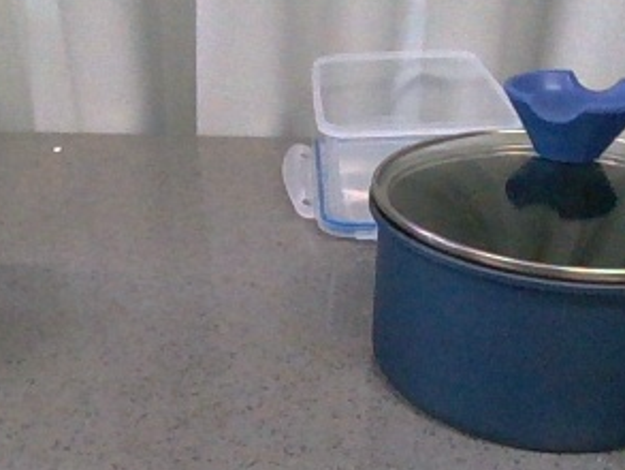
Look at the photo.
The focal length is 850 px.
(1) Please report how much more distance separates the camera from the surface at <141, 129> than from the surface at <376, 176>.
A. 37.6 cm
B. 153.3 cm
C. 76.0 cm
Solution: A
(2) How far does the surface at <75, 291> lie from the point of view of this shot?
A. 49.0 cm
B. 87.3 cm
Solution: A
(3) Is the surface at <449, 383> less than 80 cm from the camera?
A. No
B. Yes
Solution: B
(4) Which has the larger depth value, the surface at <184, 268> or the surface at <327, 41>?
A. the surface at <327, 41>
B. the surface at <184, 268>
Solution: A
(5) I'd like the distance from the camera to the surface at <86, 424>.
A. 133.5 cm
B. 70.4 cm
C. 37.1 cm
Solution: C
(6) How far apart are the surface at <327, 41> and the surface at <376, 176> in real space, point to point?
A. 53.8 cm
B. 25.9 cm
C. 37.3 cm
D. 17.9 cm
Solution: C
